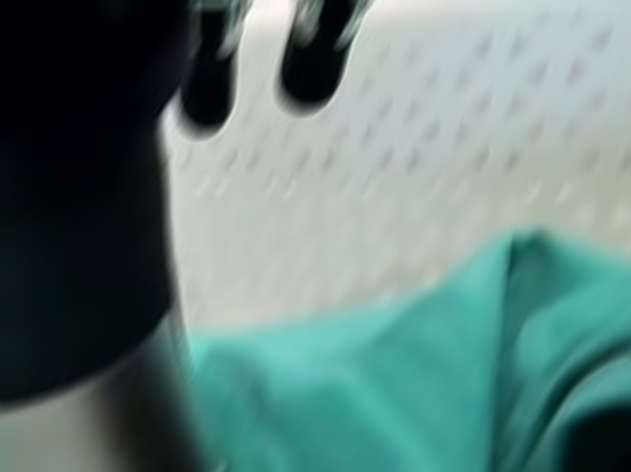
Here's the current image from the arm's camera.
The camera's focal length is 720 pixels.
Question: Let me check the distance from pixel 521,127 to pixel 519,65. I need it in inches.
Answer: 0.8

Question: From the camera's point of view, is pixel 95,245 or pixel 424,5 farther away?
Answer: pixel 424,5

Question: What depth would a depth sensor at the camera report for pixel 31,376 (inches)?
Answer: 2.3

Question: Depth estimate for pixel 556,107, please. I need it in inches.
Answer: 11.0

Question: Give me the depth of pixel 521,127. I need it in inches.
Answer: 11.2

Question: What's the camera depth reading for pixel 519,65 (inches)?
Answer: 10.9

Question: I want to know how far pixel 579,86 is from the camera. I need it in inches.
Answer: 10.8

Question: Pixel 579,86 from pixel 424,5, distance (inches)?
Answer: 2.3

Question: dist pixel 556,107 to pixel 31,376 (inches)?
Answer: 9.8

